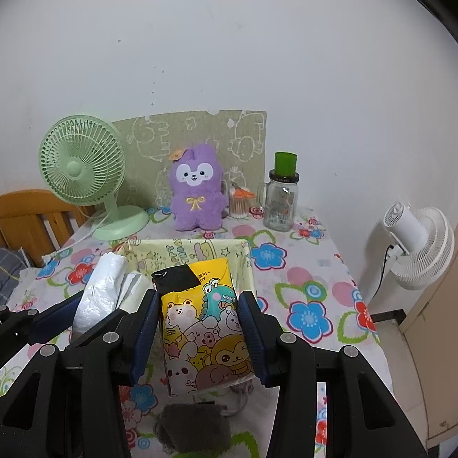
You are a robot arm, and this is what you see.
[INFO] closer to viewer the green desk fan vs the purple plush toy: The green desk fan
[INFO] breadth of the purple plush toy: 12.0 cm
